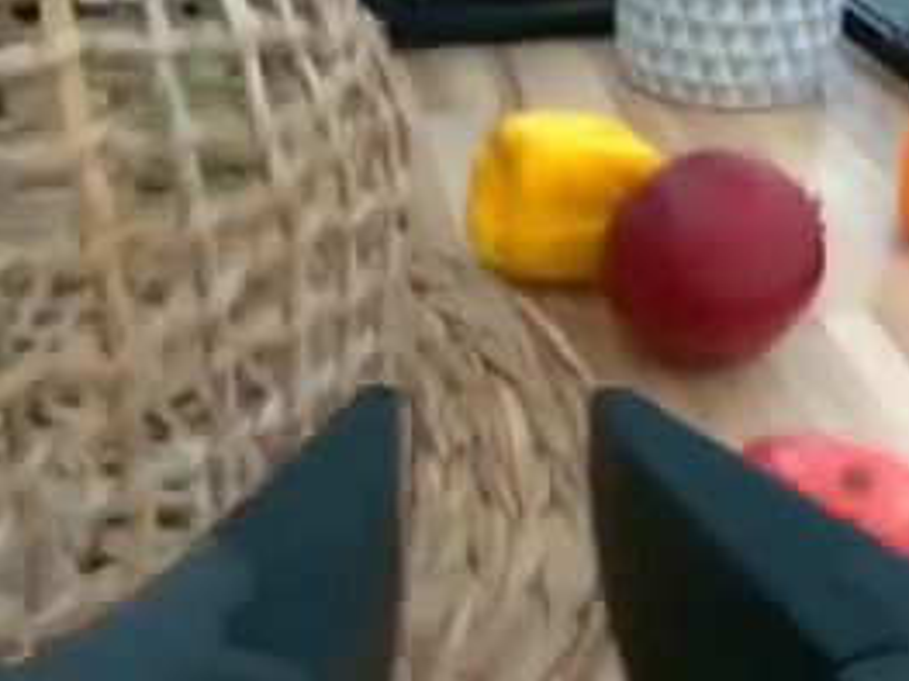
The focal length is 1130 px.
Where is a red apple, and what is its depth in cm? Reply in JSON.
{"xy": [713, 243], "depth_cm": 40.4}
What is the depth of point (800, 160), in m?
0.59
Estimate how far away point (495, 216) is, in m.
0.48
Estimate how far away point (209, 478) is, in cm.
25.4
